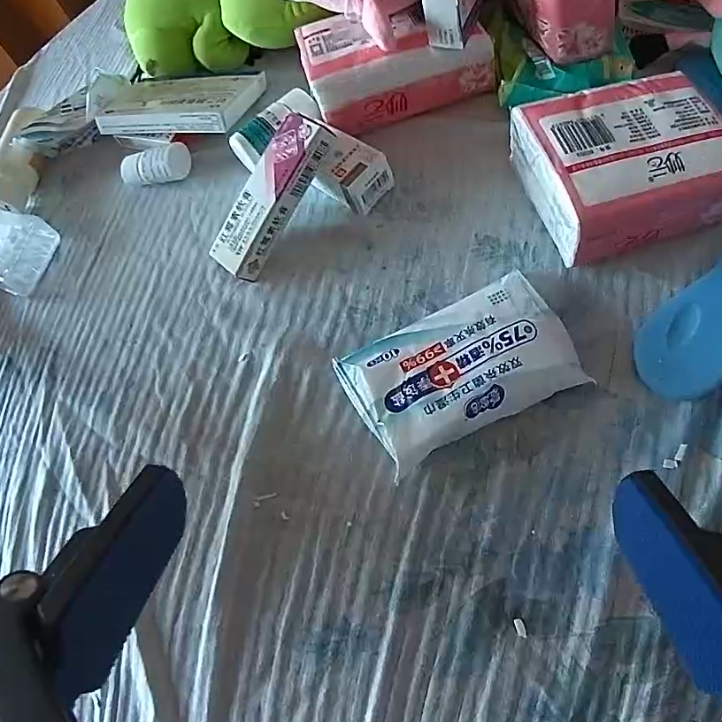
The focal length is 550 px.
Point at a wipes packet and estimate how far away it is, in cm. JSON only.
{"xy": [495, 353], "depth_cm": 25.4}
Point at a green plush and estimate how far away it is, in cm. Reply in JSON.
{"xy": [196, 10], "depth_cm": 36.1}
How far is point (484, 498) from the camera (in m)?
0.250
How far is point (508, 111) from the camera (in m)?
0.339
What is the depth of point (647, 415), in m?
0.250
